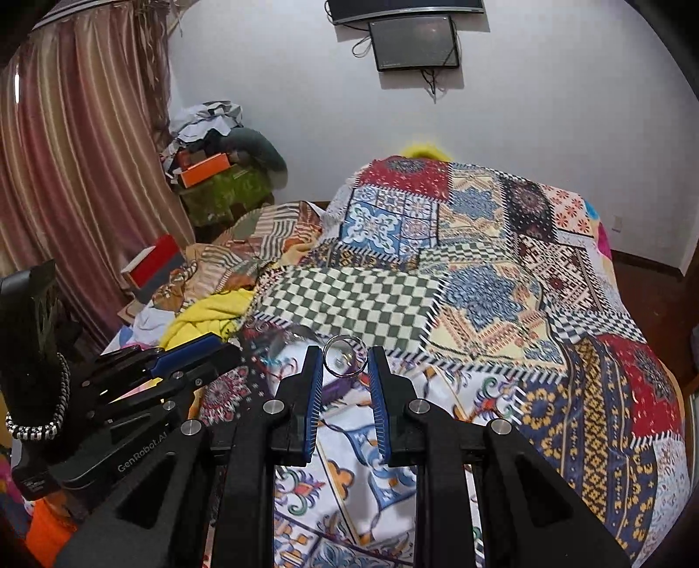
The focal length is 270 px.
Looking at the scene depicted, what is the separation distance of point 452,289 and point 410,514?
0.252m

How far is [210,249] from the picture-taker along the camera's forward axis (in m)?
0.895

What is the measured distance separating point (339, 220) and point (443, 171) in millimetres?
335

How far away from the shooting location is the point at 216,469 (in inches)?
2.45

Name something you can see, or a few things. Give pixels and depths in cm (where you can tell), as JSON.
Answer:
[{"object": "curtain", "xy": [74, 152]}, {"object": "tin", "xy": [285, 345], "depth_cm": 31.4}, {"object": "silver ring", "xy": [324, 355]}, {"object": "orange box", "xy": [205, 168], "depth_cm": 122.9}, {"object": "red box", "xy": [153, 264], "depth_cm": 95.0}]

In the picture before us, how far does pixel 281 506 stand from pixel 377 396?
0.622 feet

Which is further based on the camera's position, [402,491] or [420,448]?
[402,491]

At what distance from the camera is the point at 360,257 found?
0.536m

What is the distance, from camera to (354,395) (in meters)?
0.273

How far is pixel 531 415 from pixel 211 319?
51.8 centimetres

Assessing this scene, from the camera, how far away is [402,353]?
0.281 m

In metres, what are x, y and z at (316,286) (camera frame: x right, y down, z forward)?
(-0.035, -0.004, 0.384)

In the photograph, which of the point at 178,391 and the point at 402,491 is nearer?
the point at 178,391

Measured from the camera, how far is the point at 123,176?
1.169 metres

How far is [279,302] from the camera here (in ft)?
1.240

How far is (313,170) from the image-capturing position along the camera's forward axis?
155.6cm

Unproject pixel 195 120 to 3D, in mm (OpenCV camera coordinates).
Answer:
(-855, -996, 1197)

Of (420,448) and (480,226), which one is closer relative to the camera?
(420,448)
